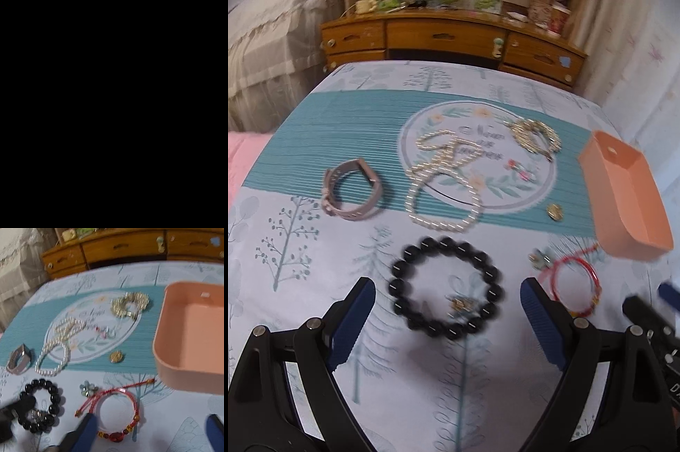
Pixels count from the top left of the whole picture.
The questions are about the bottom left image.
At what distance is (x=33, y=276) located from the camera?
3.736 ft

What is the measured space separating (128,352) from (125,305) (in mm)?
122

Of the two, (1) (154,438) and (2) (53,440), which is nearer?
(1) (154,438)

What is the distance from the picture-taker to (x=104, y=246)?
0.89 meters

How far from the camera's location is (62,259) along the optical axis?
3.365ft

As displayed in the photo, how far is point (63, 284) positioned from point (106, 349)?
0.39m

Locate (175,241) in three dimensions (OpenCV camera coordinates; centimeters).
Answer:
(28.8, -54.2, 72.9)

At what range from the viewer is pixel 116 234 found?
32.10 inches

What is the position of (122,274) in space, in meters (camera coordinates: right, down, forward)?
(0.021, -0.187, 0.448)

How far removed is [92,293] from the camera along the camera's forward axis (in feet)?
1.34

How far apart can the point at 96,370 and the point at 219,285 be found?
0.782 feet

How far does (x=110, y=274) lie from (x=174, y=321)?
0.974ft

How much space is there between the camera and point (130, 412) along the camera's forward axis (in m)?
0.18

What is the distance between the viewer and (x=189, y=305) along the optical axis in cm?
27.4

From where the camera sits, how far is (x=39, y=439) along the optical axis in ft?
0.61

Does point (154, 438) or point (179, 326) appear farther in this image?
point (179, 326)

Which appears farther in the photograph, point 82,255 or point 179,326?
point 82,255
